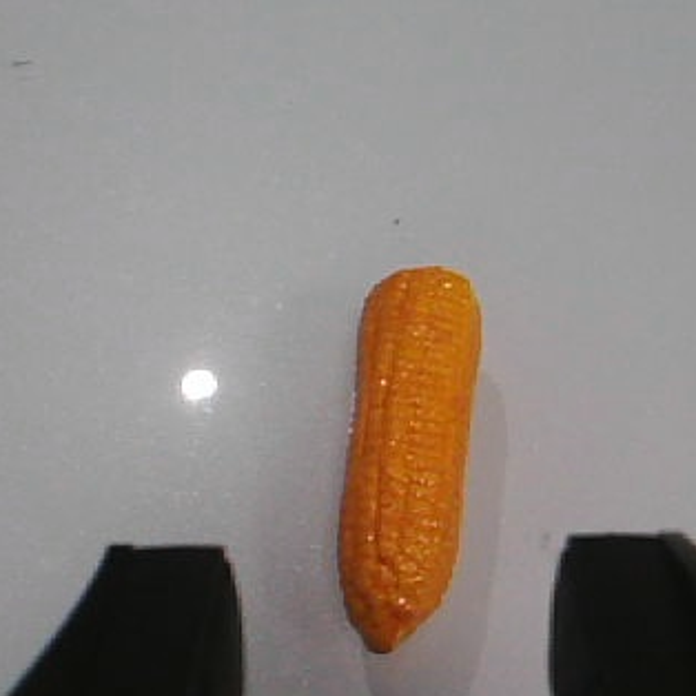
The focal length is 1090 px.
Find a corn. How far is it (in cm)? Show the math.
Position in the image: (417, 344)
Edges: (388, 651), (427, 269)
Size in pixels = √((427 − 388)² + (651 − 269)²) = 384 px
Actual size ≈ 13.1 cm
Depth = focal length × actual size ÷ size in pixels = 1090 × 13.1 ÷ 384 = 37.2 cm
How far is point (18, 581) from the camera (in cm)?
37.0
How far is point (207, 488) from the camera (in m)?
0.389
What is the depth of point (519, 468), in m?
0.392
